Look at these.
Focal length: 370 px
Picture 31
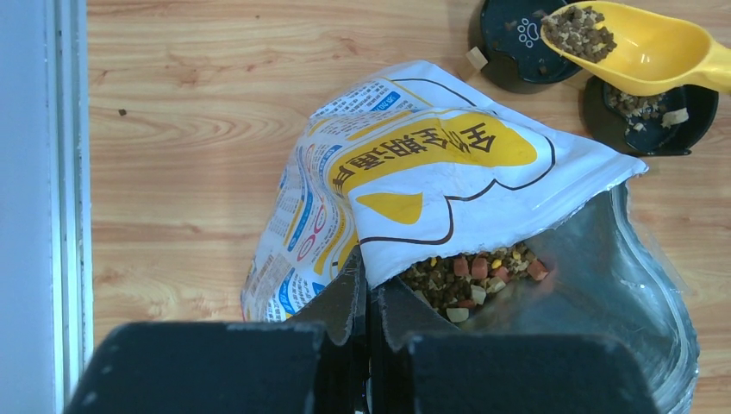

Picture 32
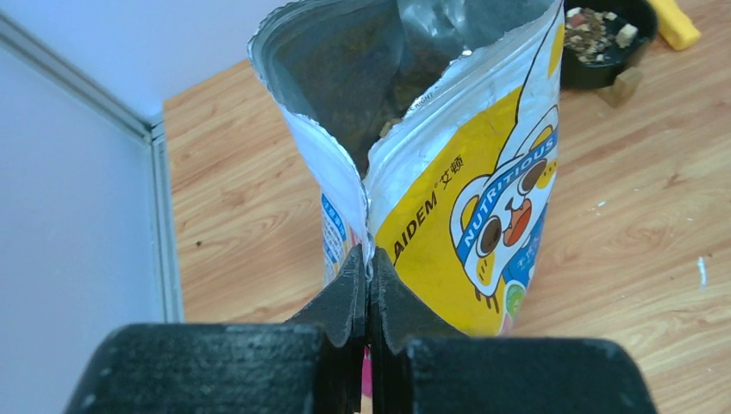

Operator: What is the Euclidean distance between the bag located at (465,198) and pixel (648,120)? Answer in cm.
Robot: 38.2 cm
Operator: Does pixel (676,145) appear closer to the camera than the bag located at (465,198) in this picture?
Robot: no
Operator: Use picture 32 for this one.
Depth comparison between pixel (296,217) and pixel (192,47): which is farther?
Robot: pixel (192,47)
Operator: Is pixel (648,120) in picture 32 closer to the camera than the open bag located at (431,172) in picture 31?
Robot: no
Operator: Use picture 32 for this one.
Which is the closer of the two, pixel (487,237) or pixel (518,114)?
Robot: pixel (518,114)
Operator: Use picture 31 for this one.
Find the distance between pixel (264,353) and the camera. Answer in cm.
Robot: 3.2 cm
